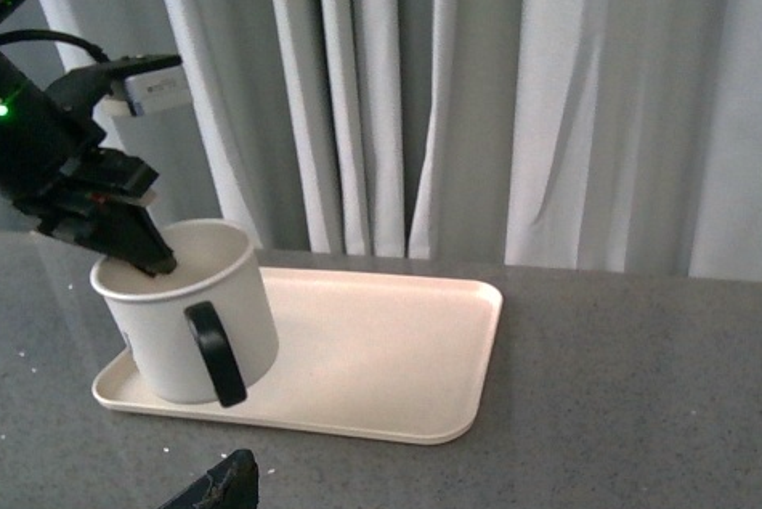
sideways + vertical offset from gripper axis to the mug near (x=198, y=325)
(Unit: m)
Move 0.179 m left and 0.128 m down.
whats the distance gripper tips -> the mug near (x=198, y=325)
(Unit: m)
The gap is 0.348 m.
